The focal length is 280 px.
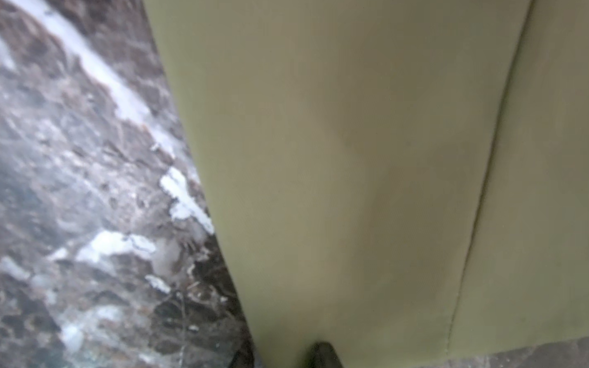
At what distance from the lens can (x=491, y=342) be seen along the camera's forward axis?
11.8 centimetres

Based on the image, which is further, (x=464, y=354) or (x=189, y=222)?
(x=464, y=354)

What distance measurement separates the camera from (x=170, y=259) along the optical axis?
0.078 metres

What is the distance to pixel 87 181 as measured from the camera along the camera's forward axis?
6.8cm

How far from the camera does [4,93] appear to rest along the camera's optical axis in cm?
6.0

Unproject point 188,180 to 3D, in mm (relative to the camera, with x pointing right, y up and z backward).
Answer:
(-29, 1, -74)

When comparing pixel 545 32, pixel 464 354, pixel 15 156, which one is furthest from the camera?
pixel 464 354

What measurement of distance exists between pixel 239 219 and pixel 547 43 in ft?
0.332

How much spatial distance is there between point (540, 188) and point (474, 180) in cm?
2.8

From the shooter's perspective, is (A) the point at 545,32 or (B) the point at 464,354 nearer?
(A) the point at 545,32

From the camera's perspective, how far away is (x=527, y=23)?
82mm

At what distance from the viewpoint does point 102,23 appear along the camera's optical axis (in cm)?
6.2

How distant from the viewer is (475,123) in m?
0.087

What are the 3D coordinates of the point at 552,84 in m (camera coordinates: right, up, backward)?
(0.079, 0.028, -0.089)

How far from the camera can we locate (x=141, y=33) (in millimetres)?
64

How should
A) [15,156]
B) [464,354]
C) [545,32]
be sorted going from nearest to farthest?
1. [15,156]
2. [545,32]
3. [464,354]

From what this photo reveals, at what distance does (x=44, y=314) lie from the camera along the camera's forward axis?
7.3 centimetres

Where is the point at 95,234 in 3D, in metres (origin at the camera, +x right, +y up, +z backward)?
(-0.053, -0.013, -0.071)

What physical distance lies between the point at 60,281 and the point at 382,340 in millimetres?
106

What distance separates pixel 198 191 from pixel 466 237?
0.296 ft

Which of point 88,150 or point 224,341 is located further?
point 224,341

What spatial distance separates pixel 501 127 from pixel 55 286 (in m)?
0.137
